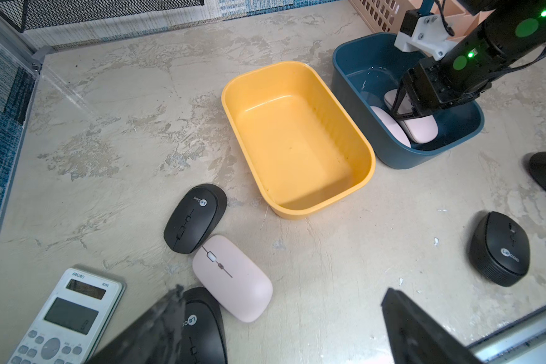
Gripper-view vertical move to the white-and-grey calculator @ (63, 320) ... down
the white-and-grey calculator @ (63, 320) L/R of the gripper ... left
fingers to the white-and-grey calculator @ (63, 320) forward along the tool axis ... 83 mm
